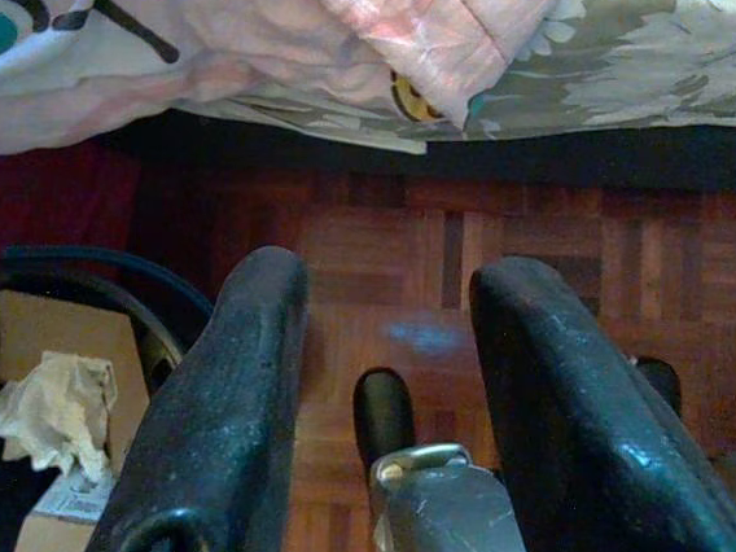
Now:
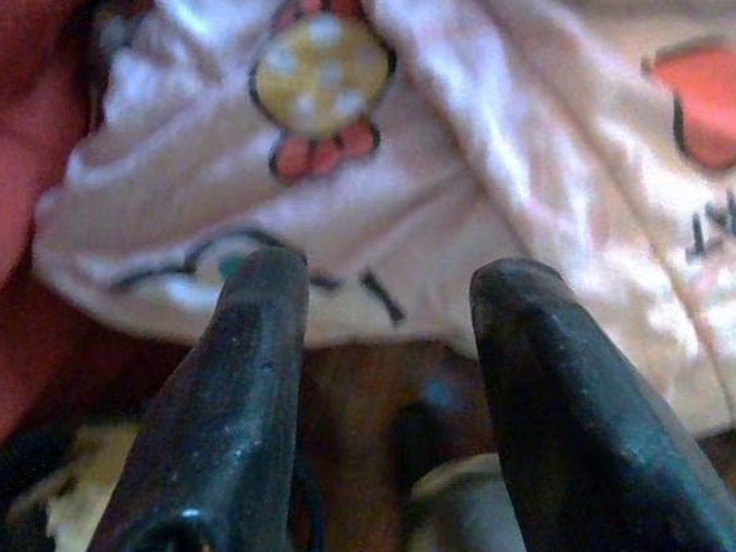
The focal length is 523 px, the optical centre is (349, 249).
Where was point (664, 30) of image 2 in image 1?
out of view
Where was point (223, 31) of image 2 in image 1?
out of view
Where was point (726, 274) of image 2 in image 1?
out of view
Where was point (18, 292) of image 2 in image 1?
out of view
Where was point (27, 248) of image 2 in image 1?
out of view
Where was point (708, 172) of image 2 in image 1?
out of view
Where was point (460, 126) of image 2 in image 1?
out of view
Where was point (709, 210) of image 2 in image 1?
out of view
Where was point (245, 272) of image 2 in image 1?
on the gripper
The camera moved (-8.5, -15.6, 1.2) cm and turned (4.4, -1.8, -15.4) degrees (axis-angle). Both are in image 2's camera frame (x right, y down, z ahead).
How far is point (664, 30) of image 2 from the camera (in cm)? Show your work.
In image 1: out of view, so can't triangulate
Depth ≈ 22.5 cm
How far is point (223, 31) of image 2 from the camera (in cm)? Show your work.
In image 1: out of view, so can't triangulate
Depth ≈ 26.6 cm
